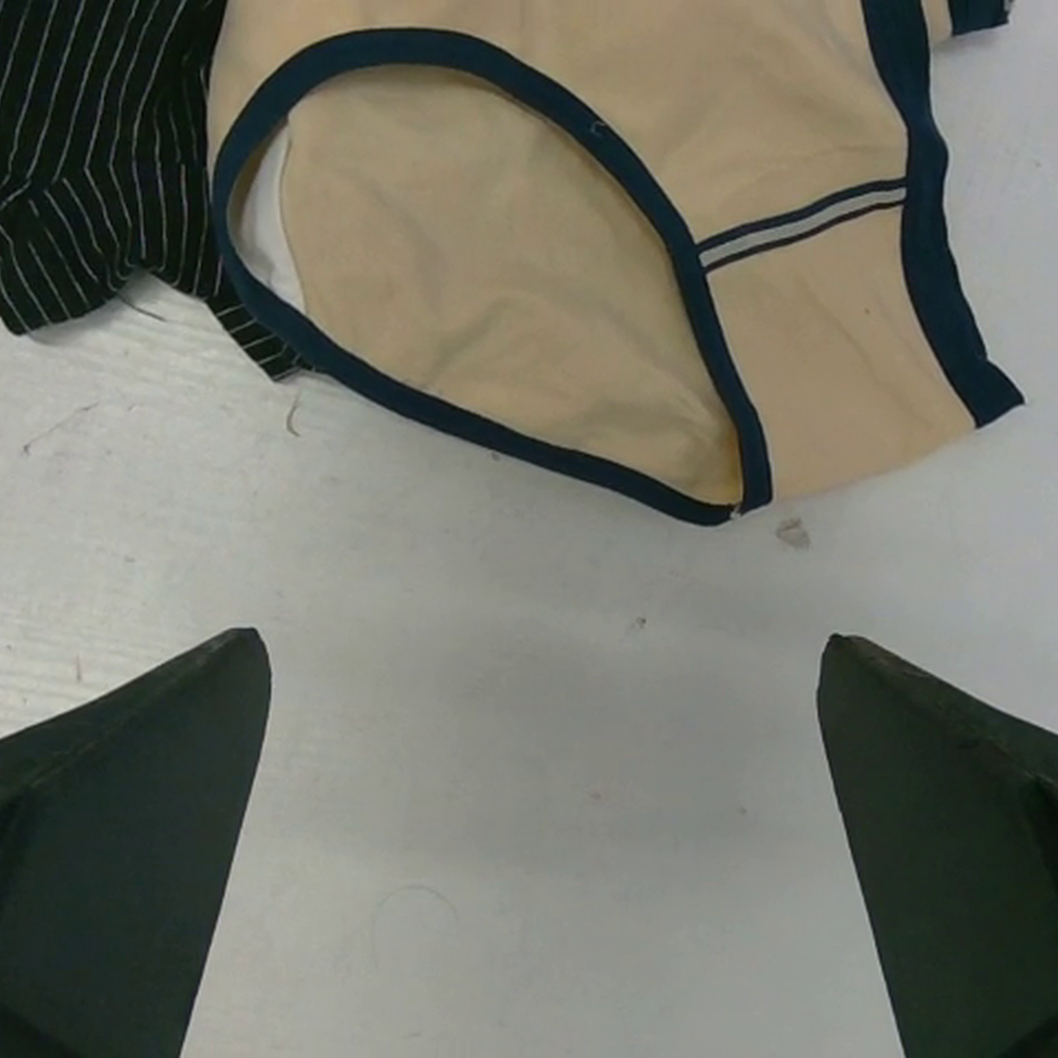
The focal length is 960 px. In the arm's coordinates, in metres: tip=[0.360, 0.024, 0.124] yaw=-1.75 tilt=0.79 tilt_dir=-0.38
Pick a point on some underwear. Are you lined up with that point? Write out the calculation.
Underwear: at (583, 230)
Where the gripper would land if lowered vertically: (462, 551)
Gap right in the picture ≈ 0.030 m
Gap up in the picture ≈ 0.085 m
Picture right, in the arm's axes = (cos(yaw), sin(yaw)) = (cos(-1.75), sin(-1.75)) = (-0.178, -0.984)
Picture up, in the arm's axes = (-sin(yaw), cos(yaw)) = (0.984, -0.178)
Move = gap right × picture right + gap up × picture up = 0.030 × (-0.178, -0.984) + 0.085 × (0.984, -0.178) = (0.078, -0.045) m
Goal = tip + move = (0.360, 0.024) + (0.078, -0.045) = (0.438, -0.021) m
Length of the move = √(0.078² + (-0.045)²) = 0.090 m
Lined up (within 0.02 m)? 0.090 ≥ 0.02, so no
